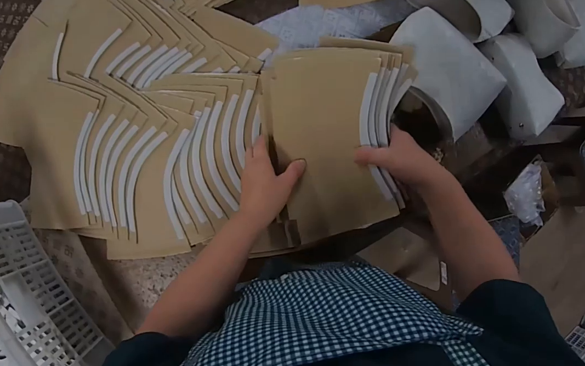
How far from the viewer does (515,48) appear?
0.480 meters

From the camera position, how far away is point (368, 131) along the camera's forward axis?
46.1 centimetres

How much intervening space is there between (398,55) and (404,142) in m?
0.125

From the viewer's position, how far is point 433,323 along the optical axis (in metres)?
0.247

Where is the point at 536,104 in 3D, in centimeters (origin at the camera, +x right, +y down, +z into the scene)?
(44.5, -14.0, 48.3)

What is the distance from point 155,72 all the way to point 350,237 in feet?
1.396

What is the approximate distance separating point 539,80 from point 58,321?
3.226 ft

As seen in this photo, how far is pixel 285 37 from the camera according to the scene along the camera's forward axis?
0.540 meters

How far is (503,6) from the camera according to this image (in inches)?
18.48

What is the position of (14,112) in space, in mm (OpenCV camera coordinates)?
(-579, -138, 505)

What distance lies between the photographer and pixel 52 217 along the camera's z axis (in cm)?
50.8

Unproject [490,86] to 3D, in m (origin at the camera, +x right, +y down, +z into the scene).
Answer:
(0.331, -0.159, 0.475)

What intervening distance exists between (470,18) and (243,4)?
1.445 feet

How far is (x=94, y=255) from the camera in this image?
52.0 cm

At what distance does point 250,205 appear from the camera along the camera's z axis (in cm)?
43.0

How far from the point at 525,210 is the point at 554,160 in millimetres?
312

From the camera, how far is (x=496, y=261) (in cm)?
33.7

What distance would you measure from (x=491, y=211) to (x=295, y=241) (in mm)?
806
